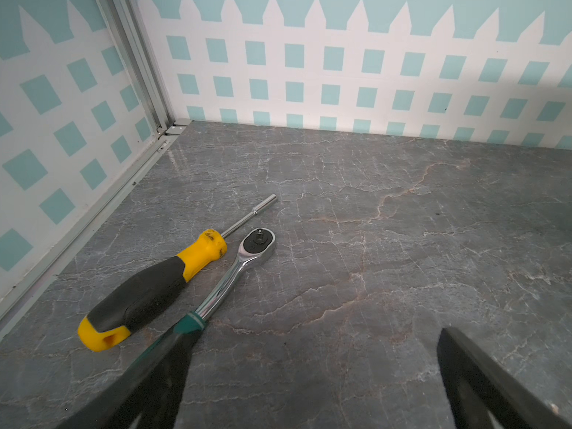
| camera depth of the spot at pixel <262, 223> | 0.26 metres |
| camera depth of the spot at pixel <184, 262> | 0.21 metres |
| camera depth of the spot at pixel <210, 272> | 0.22 metres |
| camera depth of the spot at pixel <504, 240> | 0.23 metres |
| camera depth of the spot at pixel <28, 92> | 0.28 metres |
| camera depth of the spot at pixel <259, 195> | 0.29 metres |
